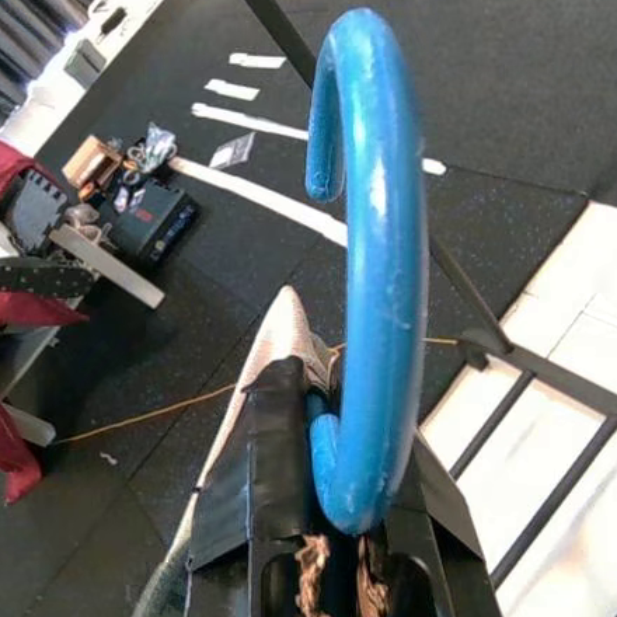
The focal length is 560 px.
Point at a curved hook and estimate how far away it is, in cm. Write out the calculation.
Pixel: (362, 104)
Edge pixels: (363, 9), (371, 525)
Size in pixels = sqrt((371 - 363)^2 + (525 - 9)^2) = 516 px
Real size: about 5.5 cm
Distance = focal length * real size / size in pixels = 560 * 5.5 / 516 = 6.0 cm
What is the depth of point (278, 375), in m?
0.083
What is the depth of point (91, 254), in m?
1.247
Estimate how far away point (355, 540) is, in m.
0.065
